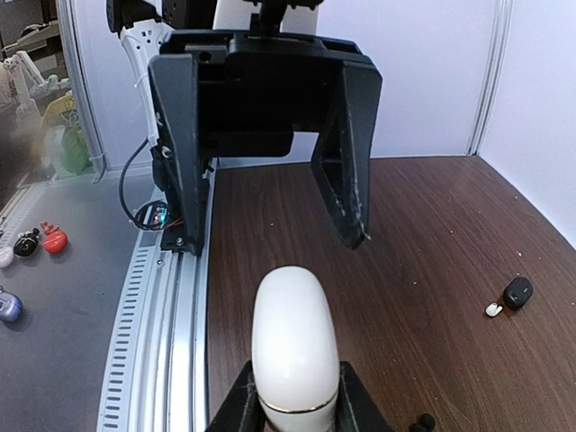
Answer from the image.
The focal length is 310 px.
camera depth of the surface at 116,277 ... 15.8 inches.
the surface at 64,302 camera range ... 13.9 inches.
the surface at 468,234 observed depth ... 19.2 inches.
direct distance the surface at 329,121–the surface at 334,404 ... 4.7 inches.
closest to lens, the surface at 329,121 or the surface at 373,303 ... The surface at 329,121.
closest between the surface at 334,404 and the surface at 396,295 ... The surface at 334,404.
